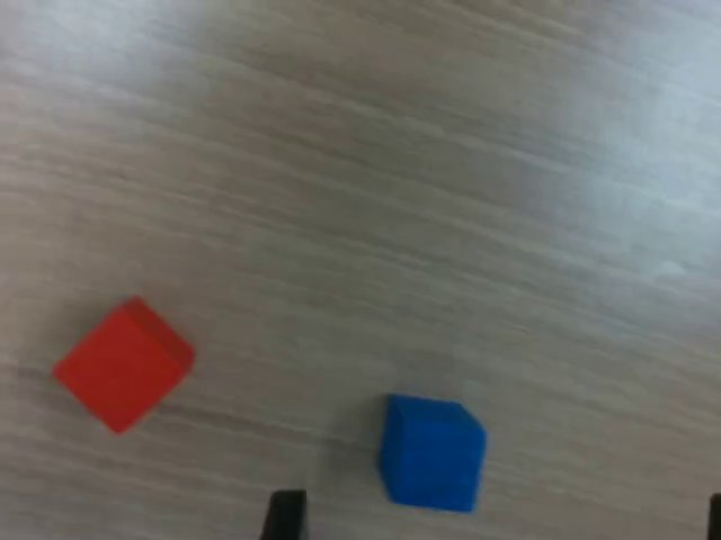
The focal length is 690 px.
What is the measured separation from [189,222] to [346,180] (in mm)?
49

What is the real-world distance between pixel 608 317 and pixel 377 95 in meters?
0.11

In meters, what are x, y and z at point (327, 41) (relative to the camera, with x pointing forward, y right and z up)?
(0.208, -0.010, 0.070)

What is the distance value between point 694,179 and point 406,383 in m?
0.12

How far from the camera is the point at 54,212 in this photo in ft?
0.67

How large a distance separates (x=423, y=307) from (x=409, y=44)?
82 mm

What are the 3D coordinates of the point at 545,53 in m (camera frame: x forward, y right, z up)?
(0.218, 0.058, 0.069)

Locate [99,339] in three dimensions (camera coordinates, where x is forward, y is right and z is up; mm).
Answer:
(184, -69, -18)

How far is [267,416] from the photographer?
21.9cm

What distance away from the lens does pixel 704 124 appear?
227mm

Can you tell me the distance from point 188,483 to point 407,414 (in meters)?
0.07

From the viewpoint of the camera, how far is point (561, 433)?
23.3 cm

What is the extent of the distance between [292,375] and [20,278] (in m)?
0.09

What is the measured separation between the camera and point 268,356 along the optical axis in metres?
0.22

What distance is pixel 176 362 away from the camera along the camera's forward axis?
0.616ft

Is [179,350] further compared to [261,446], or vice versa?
[261,446]

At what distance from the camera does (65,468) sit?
213 millimetres

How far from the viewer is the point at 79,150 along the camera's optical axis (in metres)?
0.20

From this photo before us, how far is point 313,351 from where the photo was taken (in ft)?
0.72

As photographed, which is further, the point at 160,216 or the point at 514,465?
the point at 514,465
